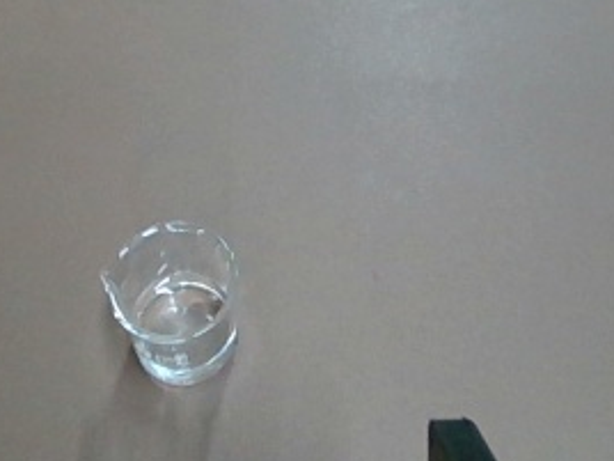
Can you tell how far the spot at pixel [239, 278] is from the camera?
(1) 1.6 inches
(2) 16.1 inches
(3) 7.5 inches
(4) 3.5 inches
2
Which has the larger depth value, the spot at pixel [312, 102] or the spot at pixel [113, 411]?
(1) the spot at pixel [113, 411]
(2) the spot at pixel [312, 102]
2
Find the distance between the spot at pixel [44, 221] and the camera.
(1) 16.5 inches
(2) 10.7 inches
1
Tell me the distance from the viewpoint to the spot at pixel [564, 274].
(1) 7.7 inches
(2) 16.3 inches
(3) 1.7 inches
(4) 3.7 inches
2
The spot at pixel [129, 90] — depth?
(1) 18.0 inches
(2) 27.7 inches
1
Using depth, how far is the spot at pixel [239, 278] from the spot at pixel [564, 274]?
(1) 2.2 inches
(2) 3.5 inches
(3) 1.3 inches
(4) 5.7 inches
4
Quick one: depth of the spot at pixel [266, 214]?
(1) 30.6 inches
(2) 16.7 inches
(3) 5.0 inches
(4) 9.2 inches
2
